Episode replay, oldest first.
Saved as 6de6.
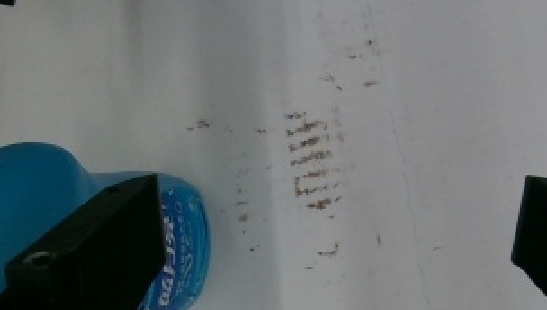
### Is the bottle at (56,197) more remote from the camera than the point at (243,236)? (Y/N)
N.

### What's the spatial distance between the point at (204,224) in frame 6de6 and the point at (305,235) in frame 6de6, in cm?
6.9 cm.

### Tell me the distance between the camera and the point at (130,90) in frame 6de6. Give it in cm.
30.5 cm.

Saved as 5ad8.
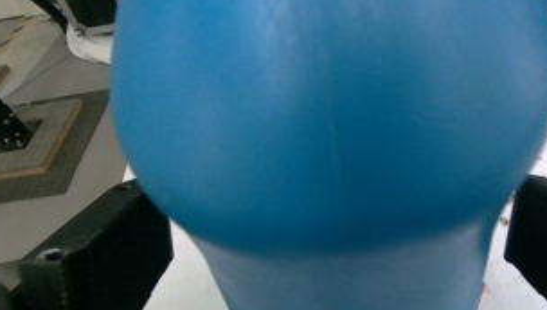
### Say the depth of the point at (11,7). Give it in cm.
257.1 cm.

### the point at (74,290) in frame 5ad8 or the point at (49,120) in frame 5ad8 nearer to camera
The point at (74,290) in frame 5ad8.

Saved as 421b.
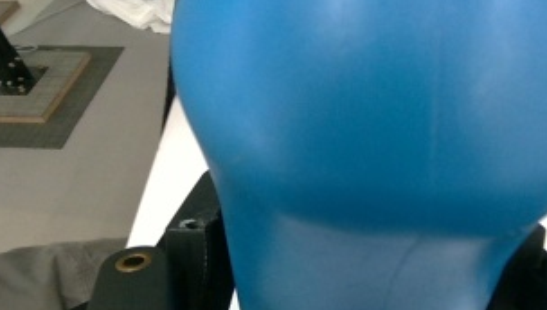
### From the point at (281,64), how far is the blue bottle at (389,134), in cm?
1.4 cm.

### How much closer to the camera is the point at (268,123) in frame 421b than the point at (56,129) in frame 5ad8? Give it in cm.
150.1 cm.

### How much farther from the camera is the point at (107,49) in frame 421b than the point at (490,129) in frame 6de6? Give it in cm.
146.4 cm.

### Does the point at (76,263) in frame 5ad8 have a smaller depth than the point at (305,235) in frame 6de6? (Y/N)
Y.

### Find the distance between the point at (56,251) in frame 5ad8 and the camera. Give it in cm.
6.5 cm.

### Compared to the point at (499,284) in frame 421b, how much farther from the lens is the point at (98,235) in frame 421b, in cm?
102.4 cm.

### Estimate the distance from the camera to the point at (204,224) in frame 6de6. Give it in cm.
26.7 cm.

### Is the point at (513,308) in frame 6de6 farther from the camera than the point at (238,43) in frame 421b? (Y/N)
Y.

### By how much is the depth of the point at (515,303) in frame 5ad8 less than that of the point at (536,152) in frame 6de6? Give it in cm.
9.4 cm.

